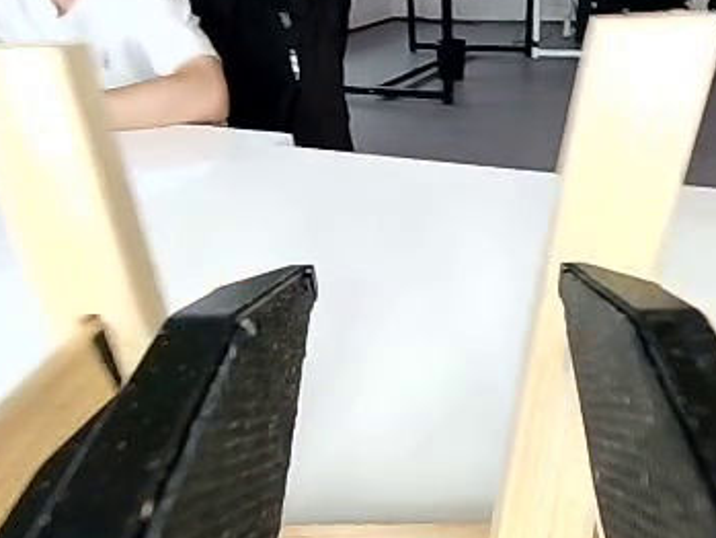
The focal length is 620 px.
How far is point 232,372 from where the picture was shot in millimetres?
68

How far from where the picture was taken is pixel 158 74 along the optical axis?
984 millimetres

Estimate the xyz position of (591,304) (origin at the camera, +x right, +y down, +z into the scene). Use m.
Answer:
(0.032, 0.005, 0.082)

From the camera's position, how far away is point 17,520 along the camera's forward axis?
0.193 feet

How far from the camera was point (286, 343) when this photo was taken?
86mm

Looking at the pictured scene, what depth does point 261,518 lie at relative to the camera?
0.249ft

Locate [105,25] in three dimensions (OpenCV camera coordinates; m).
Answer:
(-0.396, -0.385, 1.010)

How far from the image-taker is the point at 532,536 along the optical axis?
228 mm

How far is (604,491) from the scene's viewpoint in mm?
78

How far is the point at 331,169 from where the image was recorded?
0.738 m

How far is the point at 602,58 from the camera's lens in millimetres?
132
